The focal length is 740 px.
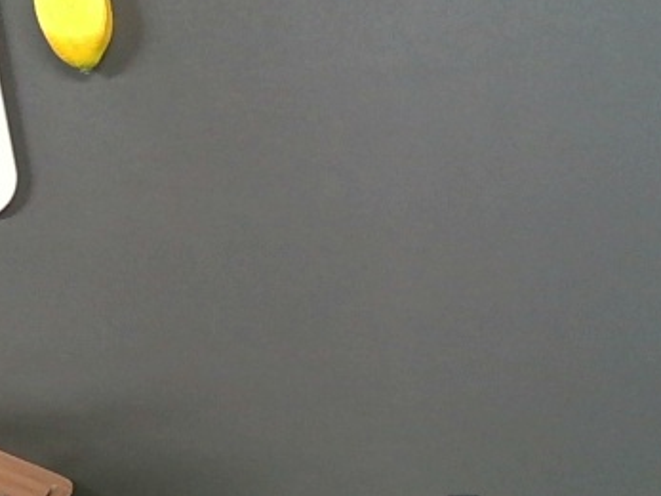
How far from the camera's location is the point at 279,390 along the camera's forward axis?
63.4 cm

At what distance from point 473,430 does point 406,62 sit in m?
0.322

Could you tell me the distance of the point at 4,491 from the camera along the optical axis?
573mm

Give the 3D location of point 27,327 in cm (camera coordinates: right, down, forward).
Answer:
(-25.8, 6.8, 60.5)

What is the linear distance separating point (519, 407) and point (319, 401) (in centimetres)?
17.6

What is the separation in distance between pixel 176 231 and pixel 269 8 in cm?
19.5

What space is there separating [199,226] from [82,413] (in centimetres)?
19.4

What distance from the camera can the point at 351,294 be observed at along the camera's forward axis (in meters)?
0.627

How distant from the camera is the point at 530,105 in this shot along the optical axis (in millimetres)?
616

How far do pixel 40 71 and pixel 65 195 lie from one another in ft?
0.331

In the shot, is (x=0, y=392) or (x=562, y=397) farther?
(x=562, y=397)

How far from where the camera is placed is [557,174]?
62.7cm

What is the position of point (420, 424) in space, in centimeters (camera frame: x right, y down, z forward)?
(7.7, 15.5, 65.1)

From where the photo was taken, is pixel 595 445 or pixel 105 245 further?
pixel 595 445

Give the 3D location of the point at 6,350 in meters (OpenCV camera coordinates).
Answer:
(-0.278, 0.088, 0.607)

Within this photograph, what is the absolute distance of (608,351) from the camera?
2.154 feet

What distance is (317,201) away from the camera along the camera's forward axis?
0.611m

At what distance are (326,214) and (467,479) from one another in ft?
0.888

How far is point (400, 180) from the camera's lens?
24.21 inches

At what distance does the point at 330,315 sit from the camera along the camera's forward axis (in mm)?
628

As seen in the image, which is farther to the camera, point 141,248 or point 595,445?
point 595,445
